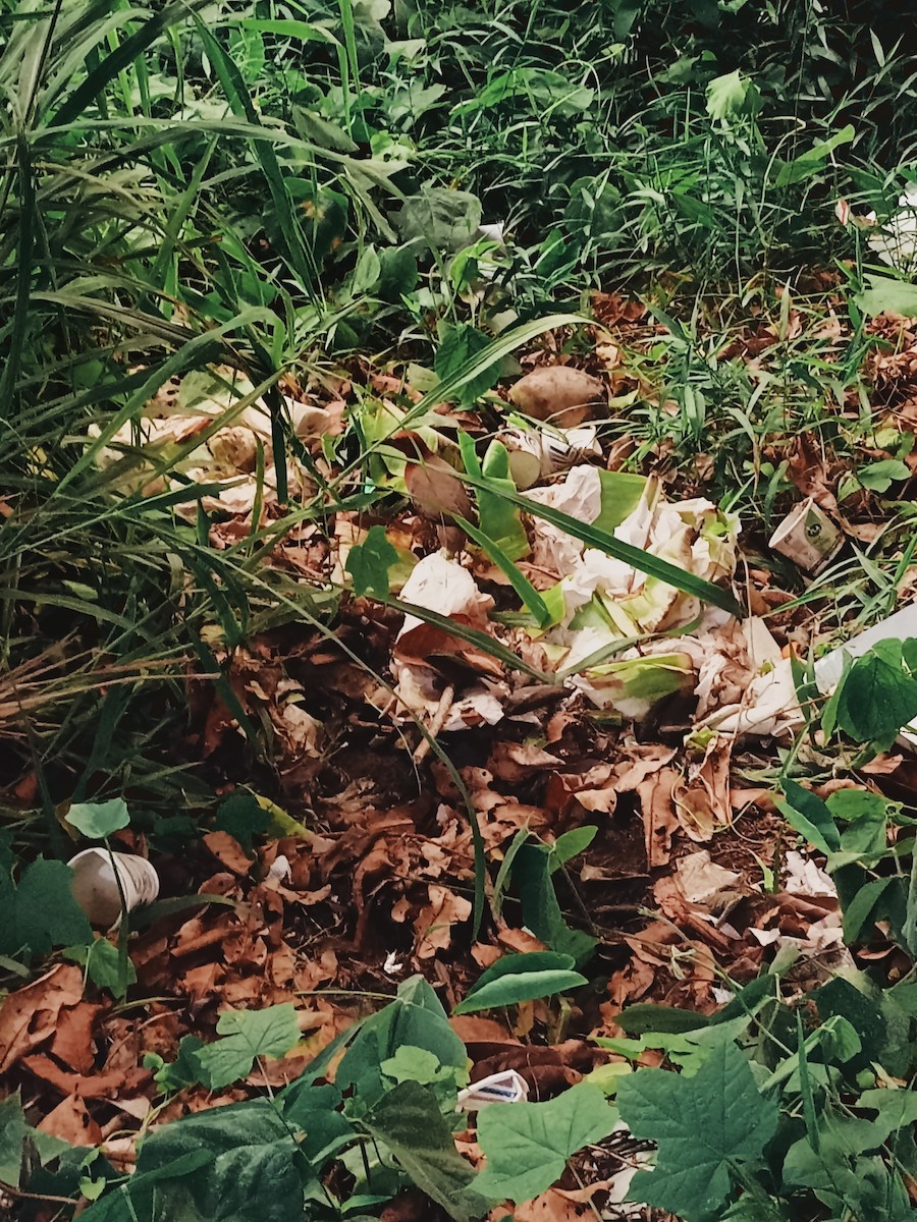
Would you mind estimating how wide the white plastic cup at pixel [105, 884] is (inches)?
About 2.4 inches, judging by the image.

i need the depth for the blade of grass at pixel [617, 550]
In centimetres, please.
128.3 centimetres from the camera.

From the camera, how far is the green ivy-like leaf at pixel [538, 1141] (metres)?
1.055 metres.

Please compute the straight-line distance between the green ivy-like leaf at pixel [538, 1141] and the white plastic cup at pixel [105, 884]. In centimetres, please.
About 42.9 centimetres, straight-line.

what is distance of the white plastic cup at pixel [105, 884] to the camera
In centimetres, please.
Around 127.8 centimetres.

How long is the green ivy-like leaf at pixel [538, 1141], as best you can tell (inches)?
My estimate is 4.1 inches.

